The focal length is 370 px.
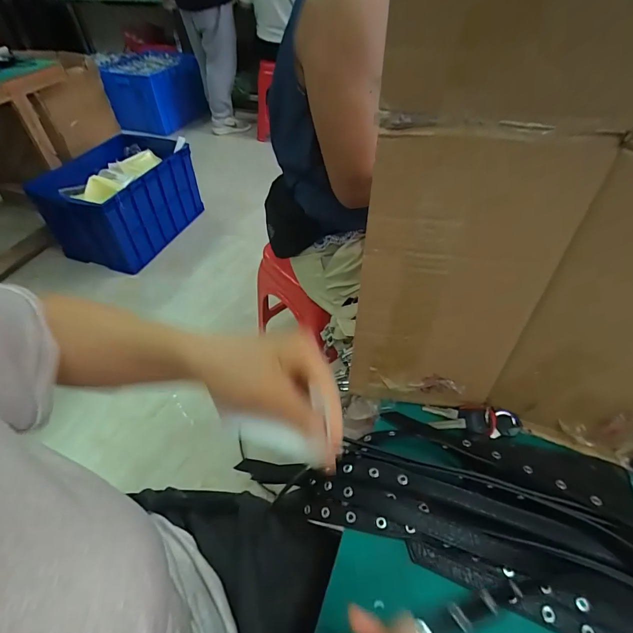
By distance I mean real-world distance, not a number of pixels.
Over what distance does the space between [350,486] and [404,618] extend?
0.460 feet

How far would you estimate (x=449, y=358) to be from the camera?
41.4cm

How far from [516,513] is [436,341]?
18.0cm

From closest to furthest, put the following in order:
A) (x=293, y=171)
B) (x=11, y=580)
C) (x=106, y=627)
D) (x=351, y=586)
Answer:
(x=11, y=580), (x=106, y=627), (x=351, y=586), (x=293, y=171)

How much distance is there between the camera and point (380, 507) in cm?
37.9

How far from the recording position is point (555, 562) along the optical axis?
1.102 ft

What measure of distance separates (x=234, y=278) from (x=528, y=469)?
1705mm

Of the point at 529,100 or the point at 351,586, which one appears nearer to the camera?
the point at 529,100

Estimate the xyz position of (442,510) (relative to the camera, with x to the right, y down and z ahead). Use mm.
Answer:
(124, 191, 369)

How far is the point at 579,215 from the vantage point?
28.5 cm

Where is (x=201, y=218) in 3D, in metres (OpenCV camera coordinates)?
(-0.624, -0.529, 2.028)

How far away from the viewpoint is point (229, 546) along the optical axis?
41.9cm

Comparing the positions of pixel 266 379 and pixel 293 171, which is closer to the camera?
pixel 266 379

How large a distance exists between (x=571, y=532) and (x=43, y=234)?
2224 mm

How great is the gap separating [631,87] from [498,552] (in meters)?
0.415

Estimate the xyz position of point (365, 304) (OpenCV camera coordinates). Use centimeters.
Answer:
(4.8, -1.2, 37.0)

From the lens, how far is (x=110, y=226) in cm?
140.9

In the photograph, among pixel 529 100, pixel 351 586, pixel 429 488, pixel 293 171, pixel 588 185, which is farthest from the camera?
pixel 293 171

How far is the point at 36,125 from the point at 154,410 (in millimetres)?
1187

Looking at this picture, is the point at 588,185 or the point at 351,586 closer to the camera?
the point at 588,185

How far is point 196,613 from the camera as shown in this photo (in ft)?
1.170

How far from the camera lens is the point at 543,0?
8.40 inches

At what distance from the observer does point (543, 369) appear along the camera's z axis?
0.387 metres
